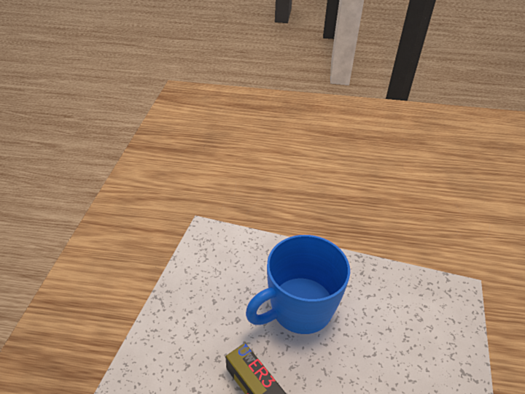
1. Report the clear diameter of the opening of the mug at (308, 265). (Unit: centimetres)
7.3cm
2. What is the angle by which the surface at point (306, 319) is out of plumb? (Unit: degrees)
6 deg
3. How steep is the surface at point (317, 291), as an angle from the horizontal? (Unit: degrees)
0 deg
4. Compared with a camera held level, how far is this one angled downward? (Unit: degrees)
43 deg
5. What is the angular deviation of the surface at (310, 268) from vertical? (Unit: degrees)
8 deg
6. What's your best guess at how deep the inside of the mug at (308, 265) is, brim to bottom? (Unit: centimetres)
6.1cm
